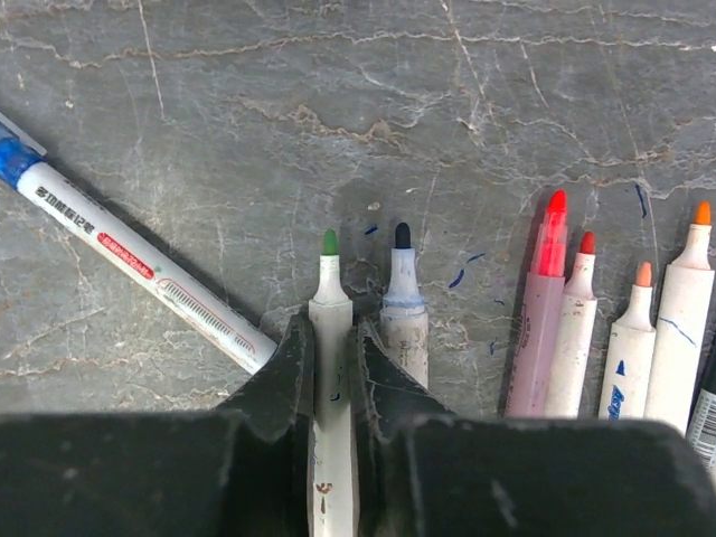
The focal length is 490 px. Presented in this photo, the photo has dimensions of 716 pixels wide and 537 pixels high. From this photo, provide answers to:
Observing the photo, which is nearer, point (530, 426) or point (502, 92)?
point (530, 426)

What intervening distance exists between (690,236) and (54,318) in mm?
201

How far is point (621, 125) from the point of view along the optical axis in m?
0.151

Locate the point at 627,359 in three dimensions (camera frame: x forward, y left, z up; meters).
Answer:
(0.156, -0.086, -0.029)

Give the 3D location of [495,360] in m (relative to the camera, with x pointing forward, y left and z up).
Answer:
(0.160, -0.045, -0.030)

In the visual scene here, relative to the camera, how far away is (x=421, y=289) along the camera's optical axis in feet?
0.507

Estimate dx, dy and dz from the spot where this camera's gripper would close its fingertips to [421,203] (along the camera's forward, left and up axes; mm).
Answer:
(1, -26, 37)

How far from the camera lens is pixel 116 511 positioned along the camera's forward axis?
0.098 ft

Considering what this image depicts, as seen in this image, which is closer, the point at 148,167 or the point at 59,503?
the point at 59,503

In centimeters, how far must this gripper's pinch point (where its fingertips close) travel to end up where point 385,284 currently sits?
2.0

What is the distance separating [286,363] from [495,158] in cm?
9.2

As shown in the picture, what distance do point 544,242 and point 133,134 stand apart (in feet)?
0.419

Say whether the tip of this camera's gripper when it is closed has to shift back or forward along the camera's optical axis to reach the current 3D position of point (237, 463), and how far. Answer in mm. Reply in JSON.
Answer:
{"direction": "back", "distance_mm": 106}

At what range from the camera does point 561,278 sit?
149 mm

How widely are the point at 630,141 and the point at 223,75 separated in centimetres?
12.5

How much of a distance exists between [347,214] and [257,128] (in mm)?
37

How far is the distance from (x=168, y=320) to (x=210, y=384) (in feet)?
0.081

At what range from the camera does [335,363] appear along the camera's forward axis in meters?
0.139

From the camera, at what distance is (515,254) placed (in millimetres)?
155

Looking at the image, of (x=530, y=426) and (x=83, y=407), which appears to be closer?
(x=530, y=426)

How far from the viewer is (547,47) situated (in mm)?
145

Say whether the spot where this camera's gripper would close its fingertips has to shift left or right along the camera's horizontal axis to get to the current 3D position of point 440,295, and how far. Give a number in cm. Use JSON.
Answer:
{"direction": "right", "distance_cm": 3.3}

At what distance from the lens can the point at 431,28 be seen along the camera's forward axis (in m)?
0.142

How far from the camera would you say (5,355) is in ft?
0.485

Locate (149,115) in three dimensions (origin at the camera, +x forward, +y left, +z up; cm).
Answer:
(14.0, 6.1, 4.5)
